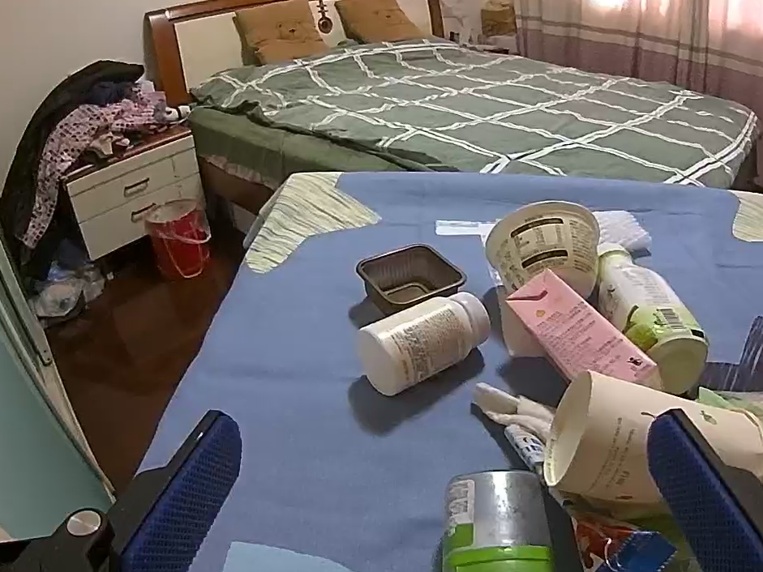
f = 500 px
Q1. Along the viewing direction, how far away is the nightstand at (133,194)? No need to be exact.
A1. The distance from the camera to the nightstand at (133,194) is 1.69 m.

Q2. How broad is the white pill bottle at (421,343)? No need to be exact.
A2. To grasp the white pill bottle at (421,343), the gripper must open about 0.05 m.

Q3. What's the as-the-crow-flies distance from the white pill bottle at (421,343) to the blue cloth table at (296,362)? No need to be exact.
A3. The estimated distance from the blue cloth table at (296,362) to the white pill bottle at (421,343) is 0.10 m.

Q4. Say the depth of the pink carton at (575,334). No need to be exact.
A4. The distance between the camera and the pink carton at (575,334) comes out to 0.29 m.

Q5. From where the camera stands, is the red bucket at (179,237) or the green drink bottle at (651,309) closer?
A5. Of the green drink bottle at (651,309) and the red bucket at (179,237), the one nearer the lens is the green drink bottle.

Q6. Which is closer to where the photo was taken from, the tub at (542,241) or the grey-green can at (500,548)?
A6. Comparing how far the tub at (542,241) and the grey-green can at (500,548) are from the camera, the nearer is the grey-green can.

